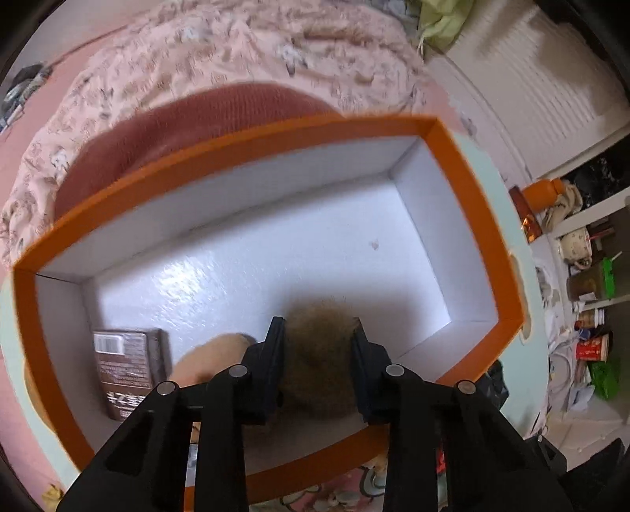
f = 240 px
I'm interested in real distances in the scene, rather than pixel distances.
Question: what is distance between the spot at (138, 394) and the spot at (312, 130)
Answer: approx. 16.8 cm

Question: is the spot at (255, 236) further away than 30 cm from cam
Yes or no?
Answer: no

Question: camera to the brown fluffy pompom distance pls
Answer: approx. 10.7 cm

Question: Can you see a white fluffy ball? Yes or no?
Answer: no

